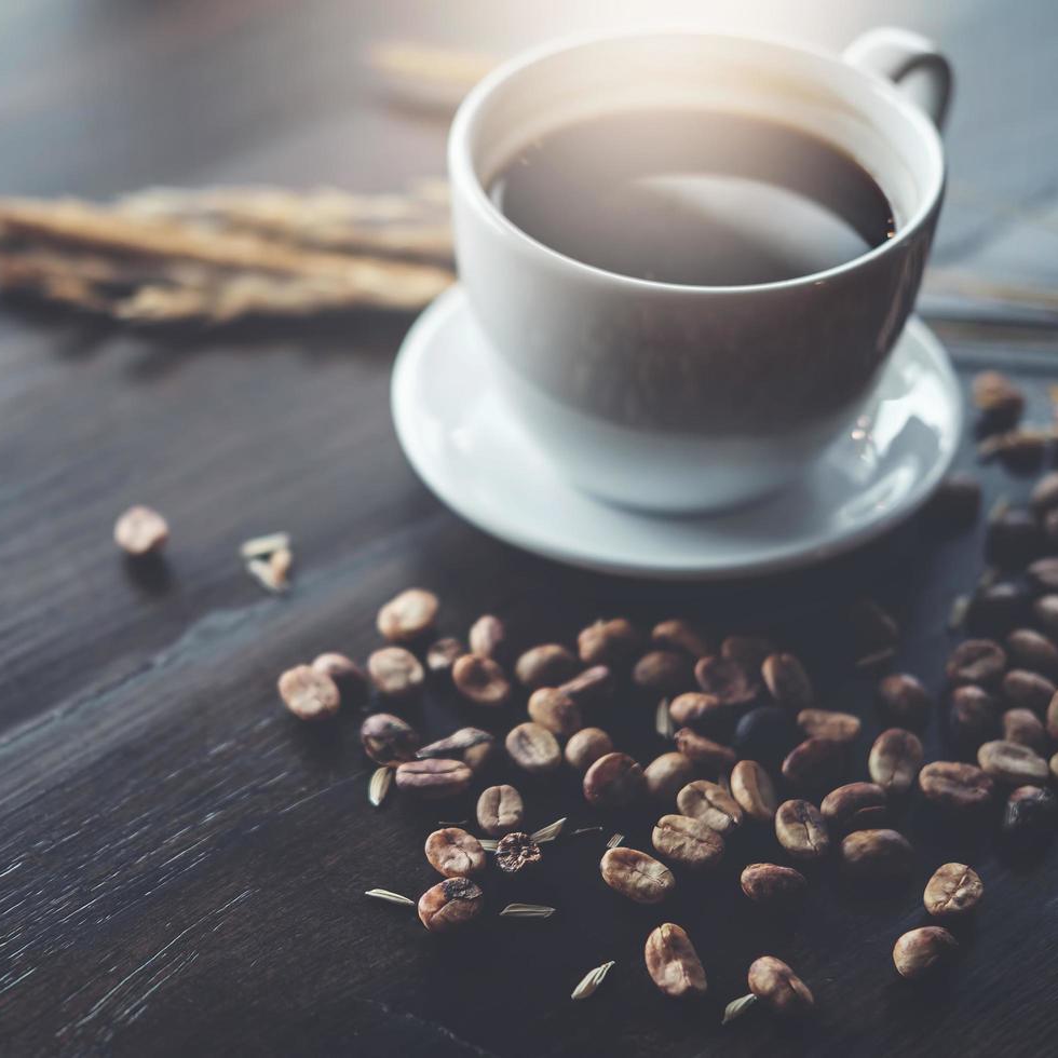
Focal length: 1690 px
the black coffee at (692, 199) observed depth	0.362 meters.
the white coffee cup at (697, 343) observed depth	0.319 meters.
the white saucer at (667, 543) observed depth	0.355 meters.
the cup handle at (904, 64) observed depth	0.369 meters.
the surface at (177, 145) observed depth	0.479 meters.
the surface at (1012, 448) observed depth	0.389 meters.
